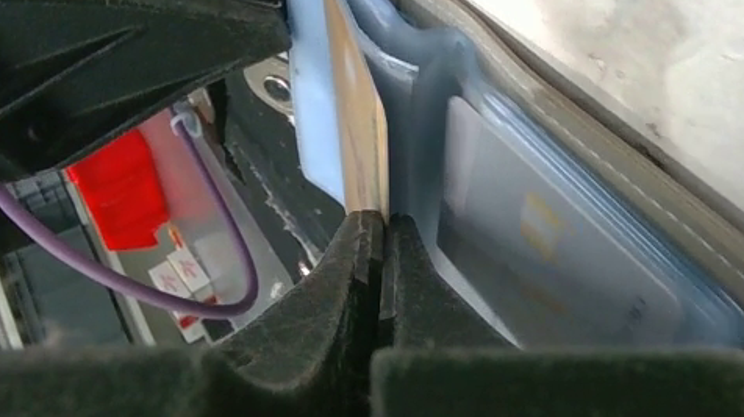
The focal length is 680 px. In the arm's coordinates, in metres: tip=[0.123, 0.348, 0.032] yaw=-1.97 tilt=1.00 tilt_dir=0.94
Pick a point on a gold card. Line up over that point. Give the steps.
Gold card: pixel (364, 139)
Spot straight below the gripper: (460, 191)
Error right in the picture ~ -0.011 m
Error up in the picture ~ 0.017 m
Picture right, in the arm's axes = (cos(yaw), sin(yaw)) = (cos(-1.97), sin(-1.97)) = (-0.389, -0.921)
Picture up, in the arm's axes = (-sin(yaw), cos(yaw)) = (0.921, -0.389)
Move = error right * picture right + error up * picture up = -0.011 * (-0.389, -0.921) + 0.017 * (0.921, -0.389) = (0.020, 0.004) m
New position = tip + move = (0.123, 0.348) + (0.020, 0.004) = (0.143, 0.352) m
Length of the move = sqrt(0.020**2 + 0.004**2) = 0.02040 m
Lined up before moving (within 0.02 m)? 0.02040 >= 0.02, so no
